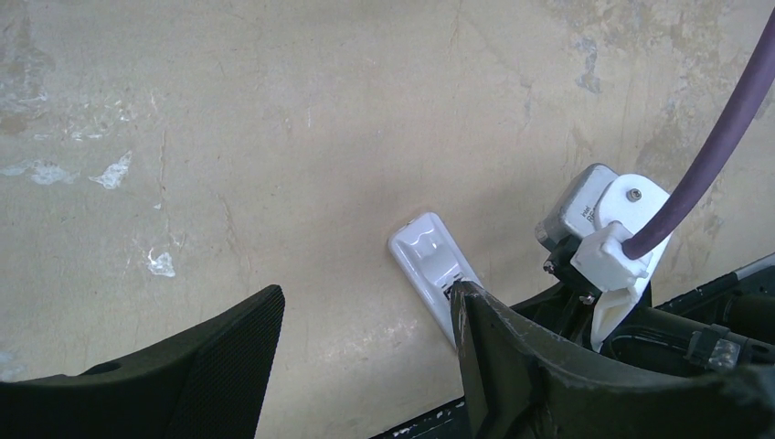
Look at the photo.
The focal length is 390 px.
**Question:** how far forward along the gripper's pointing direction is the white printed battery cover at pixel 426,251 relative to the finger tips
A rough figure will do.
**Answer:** 11 centimeters

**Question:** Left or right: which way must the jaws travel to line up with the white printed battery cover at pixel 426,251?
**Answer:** right

